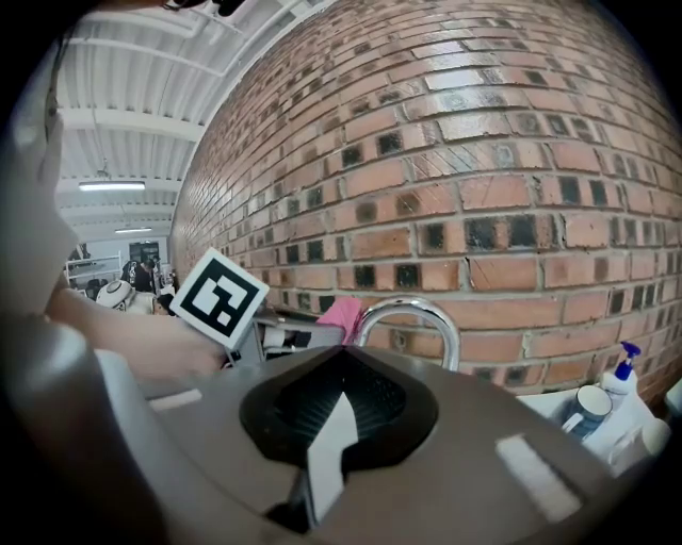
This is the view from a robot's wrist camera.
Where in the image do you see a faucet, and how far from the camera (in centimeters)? 409,302, 17.9 centimetres
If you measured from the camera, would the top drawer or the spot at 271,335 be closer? The camera can't see the top drawer from here.
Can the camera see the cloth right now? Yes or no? yes
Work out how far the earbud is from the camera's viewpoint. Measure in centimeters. I can't find the earbud in this picture.
